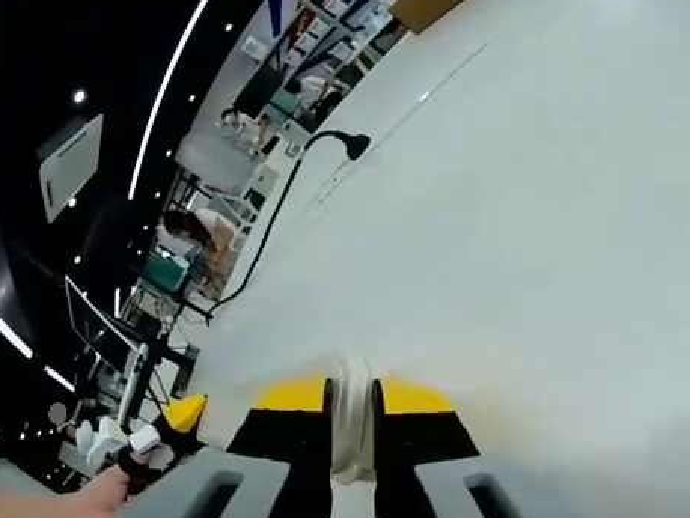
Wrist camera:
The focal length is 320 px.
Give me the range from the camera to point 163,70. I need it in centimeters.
355.9 cm.
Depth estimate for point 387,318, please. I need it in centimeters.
18.7 cm.
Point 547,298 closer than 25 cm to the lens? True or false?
True.
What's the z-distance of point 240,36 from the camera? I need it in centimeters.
479.5 cm.
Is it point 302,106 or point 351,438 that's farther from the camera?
Point 302,106.
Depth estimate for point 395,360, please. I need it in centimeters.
16.2 cm.
